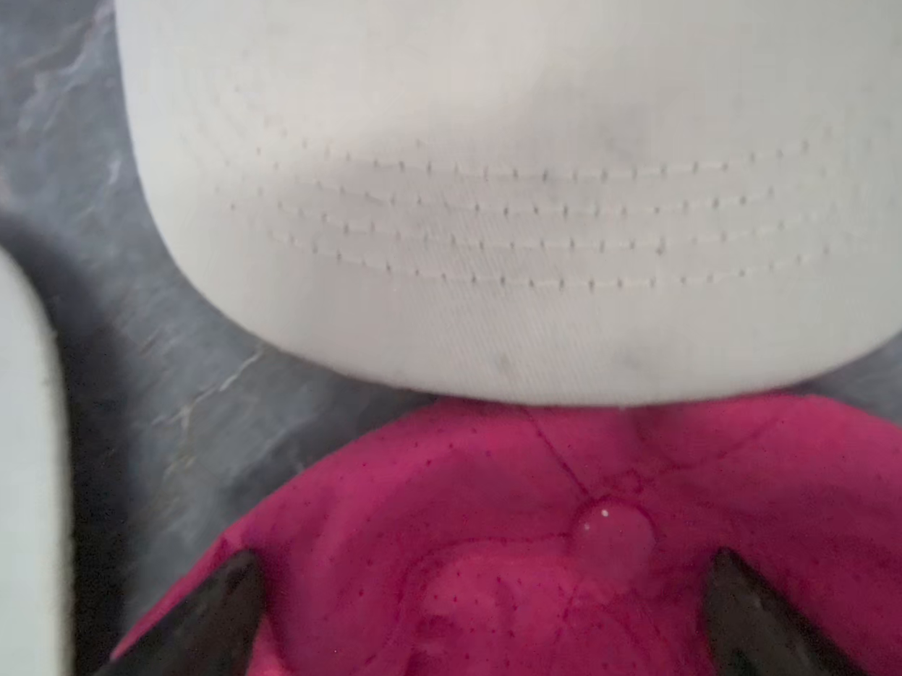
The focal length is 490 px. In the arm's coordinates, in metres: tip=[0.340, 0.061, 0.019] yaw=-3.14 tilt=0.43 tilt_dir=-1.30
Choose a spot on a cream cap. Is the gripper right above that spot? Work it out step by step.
Cream cap: at (530, 109)
Where the gripper would land: (480, 583)
Offset right in the image ≈ 0.008 m
Offset up in the image ≈ 0.083 m
Image right, in the arm's axes = (cos(yaw), sin(yaw)) = (cos(-3.14), sin(-3.14)) = (-1.000, -0.002)
Image up, in the arm's axes = (-sin(yaw), cos(yaw)) = (0.002, -1.000)
Move = offset right * image right + offset up * image up = 0.008 * (-1.000, -0.002) + 0.083 * (0.002, -1.000) = (-0.008, -0.083) m
New position = tip + move = (0.340, 0.061) + (-0.008, -0.083) = (0.332, -0.022) m
Length of the move = sqrt((-0.008)^2 + (-0.083)^2) = 0.083 m
Lined up (within 0.02 m)? 0.083 >= 0.02, so no
